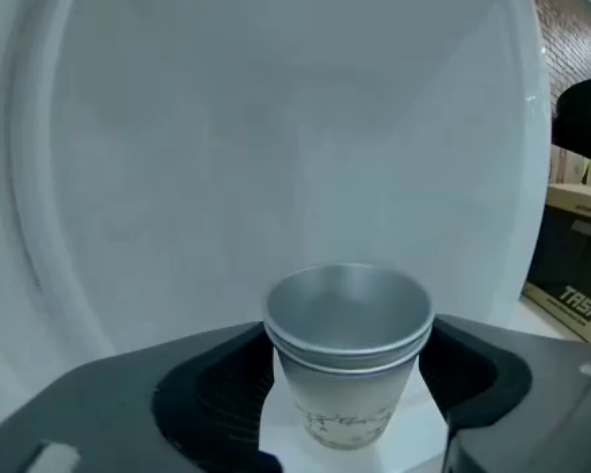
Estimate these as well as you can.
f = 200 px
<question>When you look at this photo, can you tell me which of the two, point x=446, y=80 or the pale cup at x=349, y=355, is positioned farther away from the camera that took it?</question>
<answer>That would be point x=446, y=80.</answer>
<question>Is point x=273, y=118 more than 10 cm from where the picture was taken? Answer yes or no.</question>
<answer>yes</answer>
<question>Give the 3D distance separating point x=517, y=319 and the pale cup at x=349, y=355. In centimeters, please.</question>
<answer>My estimate is 53.0 cm.</answer>
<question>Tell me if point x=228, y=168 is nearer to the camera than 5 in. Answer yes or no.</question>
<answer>no</answer>
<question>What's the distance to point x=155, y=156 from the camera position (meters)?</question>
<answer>Roughly 0.219 m from the viewpoint.</answer>
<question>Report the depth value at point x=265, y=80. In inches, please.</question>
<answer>Approximately 7.5 in.</answer>
